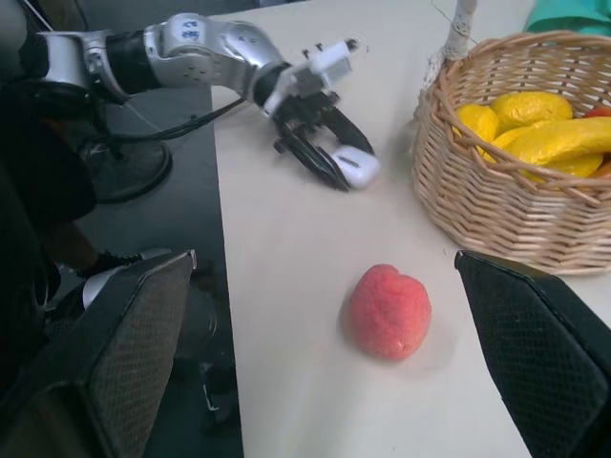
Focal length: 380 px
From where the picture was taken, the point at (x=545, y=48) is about 33.9 cm away.
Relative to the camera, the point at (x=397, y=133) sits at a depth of 41.9 cm.
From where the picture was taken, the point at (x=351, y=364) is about 26.6 cm away.
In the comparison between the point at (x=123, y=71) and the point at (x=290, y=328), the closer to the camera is the point at (x=290, y=328).
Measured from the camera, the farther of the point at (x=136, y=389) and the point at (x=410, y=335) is the point at (x=410, y=335).
